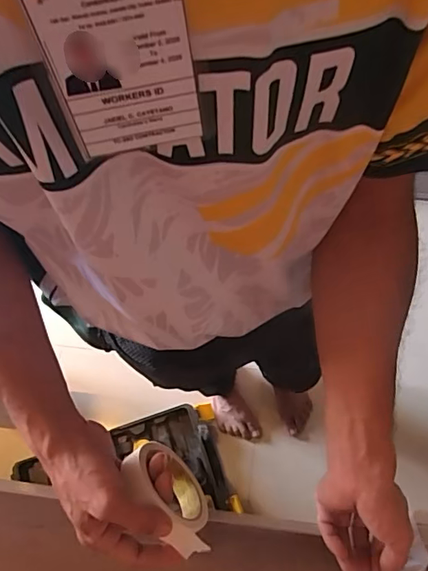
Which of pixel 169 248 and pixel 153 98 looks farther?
pixel 169 248

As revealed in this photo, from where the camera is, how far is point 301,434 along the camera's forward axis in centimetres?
130.9

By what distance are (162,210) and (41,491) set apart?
44.1cm

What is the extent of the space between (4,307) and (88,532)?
0.20m

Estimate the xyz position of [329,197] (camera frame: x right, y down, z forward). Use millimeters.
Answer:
(80, -59, 341)

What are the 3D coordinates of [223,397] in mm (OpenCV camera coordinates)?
(28, 312, 1296)

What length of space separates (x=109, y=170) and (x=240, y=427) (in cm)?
113.3

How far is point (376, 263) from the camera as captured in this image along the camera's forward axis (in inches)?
15.34

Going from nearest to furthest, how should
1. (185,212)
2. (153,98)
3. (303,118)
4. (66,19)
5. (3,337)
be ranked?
(66,19) < (153,98) < (303,118) < (185,212) < (3,337)

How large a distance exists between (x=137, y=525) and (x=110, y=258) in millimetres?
227

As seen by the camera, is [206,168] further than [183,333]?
No

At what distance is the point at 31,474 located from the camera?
1.31 metres

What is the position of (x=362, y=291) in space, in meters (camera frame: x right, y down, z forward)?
(0.123, 0.006, 0.398)

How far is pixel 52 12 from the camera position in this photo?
19.2 centimetres

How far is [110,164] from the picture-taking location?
271 millimetres

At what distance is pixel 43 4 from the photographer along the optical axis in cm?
19.0

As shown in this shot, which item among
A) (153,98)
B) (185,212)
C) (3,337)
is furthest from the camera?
(3,337)

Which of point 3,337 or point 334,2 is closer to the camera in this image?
point 334,2

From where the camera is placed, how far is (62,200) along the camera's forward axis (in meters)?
0.26

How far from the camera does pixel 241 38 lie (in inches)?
8.30

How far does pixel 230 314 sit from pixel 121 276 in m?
0.15

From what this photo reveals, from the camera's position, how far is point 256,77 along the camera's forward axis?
225 mm

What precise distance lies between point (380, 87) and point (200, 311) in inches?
8.27
